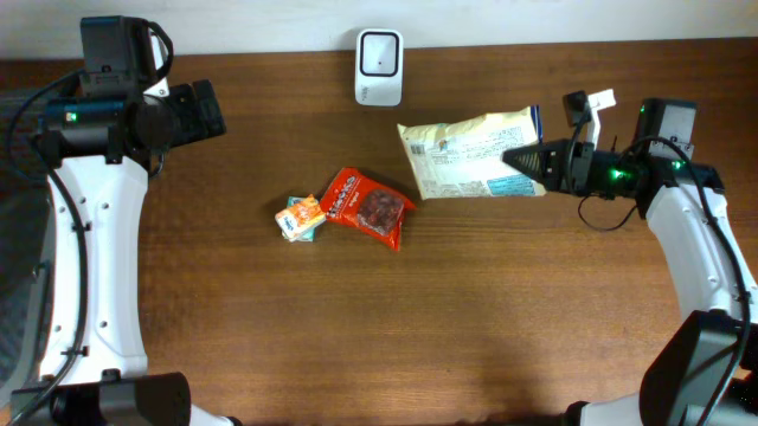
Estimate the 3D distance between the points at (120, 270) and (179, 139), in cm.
24.1
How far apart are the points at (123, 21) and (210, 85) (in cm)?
15.7
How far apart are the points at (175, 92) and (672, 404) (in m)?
0.59
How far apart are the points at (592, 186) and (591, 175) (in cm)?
1.5
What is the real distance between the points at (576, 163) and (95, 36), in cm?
55.7
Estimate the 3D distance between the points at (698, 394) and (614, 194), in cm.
30.2
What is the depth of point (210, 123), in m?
0.65
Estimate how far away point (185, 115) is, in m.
0.62
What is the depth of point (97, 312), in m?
0.41
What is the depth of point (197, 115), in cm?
62.7
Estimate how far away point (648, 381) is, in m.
0.49
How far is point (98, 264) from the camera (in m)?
0.42
